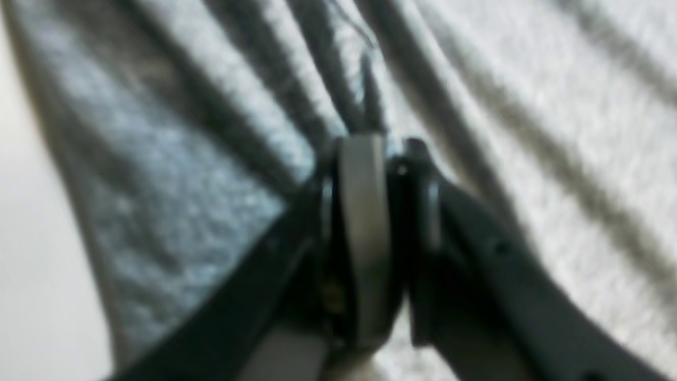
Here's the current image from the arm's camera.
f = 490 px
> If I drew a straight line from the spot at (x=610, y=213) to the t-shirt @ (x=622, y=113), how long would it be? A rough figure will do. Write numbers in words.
Four centimetres
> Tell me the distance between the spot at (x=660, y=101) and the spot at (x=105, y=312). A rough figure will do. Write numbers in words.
Twenty centimetres
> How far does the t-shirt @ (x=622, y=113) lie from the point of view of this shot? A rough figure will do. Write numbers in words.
Seventeen centimetres
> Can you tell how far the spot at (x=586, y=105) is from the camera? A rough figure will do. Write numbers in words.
Seventeen centimetres
